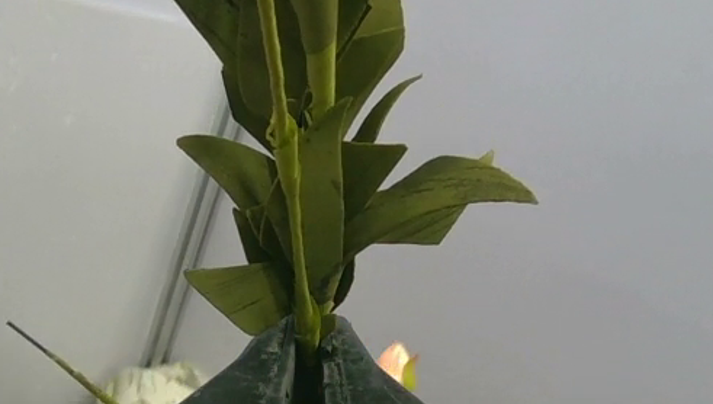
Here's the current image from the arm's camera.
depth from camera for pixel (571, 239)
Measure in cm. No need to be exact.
Around 66 cm.
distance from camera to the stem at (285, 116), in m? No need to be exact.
0.12 m.
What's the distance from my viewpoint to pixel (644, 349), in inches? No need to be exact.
Maybe 25 in.
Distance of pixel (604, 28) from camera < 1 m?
Yep.
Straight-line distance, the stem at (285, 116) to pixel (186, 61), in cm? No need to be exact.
Around 62 cm.
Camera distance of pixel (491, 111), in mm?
Pixel (491, 111) sits about 678 mm away.
